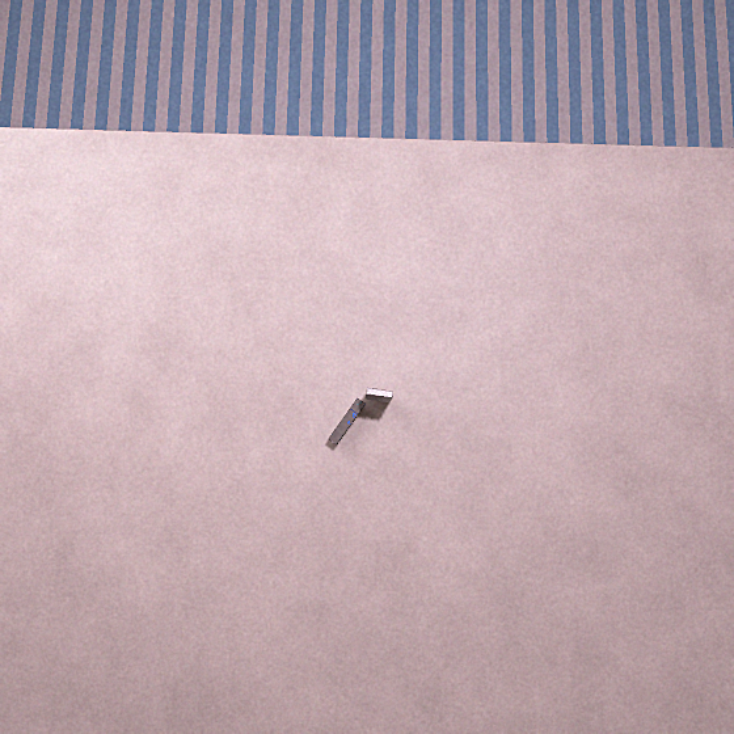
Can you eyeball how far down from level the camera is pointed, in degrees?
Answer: 82°
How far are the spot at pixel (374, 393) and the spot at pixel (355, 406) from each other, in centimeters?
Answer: 4 centimetres
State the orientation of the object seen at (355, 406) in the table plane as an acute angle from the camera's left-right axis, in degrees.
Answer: 55°
